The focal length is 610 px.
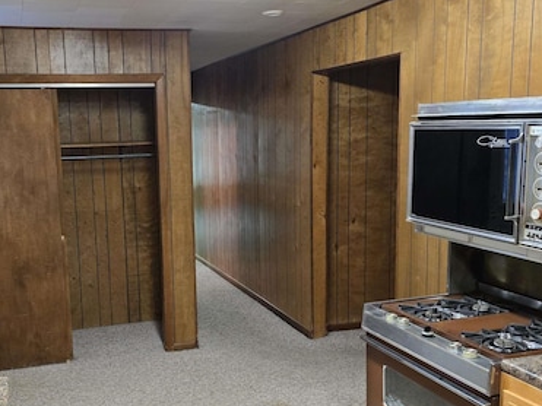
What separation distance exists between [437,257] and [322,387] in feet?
3.93

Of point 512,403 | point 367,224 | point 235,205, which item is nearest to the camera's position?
point 512,403

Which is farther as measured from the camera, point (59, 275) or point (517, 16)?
point (59, 275)

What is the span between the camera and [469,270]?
2.92m

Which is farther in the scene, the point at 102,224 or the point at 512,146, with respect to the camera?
the point at 102,224

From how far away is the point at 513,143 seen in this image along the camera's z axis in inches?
84.6

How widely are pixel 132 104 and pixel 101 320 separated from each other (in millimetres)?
1902

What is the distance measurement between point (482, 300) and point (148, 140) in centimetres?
325

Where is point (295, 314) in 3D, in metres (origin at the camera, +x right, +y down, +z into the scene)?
(0.20, 0.94, 5.09)

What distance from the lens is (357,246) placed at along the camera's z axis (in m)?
5.02

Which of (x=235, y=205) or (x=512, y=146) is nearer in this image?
(x=512, y=146)

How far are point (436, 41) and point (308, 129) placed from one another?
1.55 meters

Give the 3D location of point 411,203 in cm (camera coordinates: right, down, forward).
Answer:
(61, 1, 278)

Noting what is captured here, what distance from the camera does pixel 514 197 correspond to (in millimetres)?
2165

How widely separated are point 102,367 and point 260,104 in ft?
8.90

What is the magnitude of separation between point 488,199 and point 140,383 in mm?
2644

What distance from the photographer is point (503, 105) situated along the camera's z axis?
7.34 ft

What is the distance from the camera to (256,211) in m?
5.86

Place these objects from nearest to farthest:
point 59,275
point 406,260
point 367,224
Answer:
point 406,260 → point 59,275 → point 367,224

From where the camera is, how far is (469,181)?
7.83 feet

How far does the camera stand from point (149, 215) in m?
5.27

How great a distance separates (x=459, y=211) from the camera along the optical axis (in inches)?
96.4

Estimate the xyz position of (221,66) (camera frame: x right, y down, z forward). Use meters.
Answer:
(-0.54, -1.45, 6.53)
